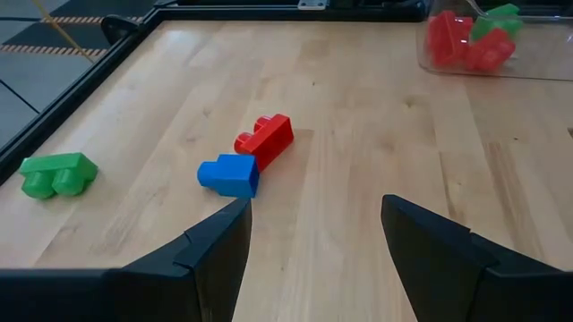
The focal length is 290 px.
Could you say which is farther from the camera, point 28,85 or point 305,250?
point 28,85

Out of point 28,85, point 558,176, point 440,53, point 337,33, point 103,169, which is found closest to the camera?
point 558,176

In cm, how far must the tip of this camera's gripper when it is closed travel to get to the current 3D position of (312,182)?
19.7

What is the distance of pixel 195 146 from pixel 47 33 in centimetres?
340.9

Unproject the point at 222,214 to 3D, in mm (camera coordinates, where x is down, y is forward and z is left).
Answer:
(15, 90, 20)

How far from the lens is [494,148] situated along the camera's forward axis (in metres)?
0.314

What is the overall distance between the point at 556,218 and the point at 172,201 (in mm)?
366

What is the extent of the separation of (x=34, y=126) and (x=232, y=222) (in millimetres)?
434

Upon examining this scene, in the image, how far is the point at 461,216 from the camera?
267mm

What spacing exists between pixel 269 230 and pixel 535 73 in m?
0.401

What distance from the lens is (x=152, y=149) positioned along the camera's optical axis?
14.01 inches

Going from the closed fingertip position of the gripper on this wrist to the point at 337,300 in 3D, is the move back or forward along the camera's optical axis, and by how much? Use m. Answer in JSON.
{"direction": "forward", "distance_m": 0.121}

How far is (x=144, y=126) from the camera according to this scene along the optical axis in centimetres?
38.6

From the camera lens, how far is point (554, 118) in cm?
33.6

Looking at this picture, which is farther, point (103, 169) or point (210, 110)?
point (210, 110)

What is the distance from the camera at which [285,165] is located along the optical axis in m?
0.324

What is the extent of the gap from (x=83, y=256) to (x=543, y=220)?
0.427m

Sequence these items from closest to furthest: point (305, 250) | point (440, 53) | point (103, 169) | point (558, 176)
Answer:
1. point (305, 250)
2. point (558, 176)
3. point (103, 169)
4. point (440, 53)

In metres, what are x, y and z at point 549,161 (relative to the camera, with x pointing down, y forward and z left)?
(-0.003, 0.298, -0.271)

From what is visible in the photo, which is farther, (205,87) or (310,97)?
(205,87)

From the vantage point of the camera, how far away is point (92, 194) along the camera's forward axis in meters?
0.319

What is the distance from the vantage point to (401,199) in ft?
0.329

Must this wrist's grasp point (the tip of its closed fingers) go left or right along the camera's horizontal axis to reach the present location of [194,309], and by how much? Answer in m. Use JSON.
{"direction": "left", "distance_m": 0.030}

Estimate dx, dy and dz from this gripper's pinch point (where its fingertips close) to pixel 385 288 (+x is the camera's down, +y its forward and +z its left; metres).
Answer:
(0.081, 0.123, -0.068)

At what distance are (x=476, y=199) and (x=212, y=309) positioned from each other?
287 mm

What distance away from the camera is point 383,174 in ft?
0.999

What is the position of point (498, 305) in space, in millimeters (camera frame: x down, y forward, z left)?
(26, 54, -39)
